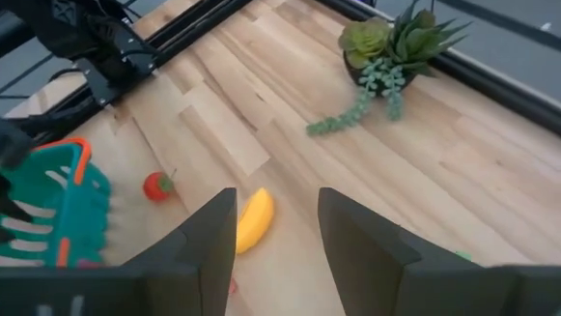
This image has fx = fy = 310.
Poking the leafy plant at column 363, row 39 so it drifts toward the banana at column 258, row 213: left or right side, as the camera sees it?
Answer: Right
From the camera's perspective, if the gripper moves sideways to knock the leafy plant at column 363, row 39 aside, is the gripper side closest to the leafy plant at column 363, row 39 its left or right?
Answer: Right
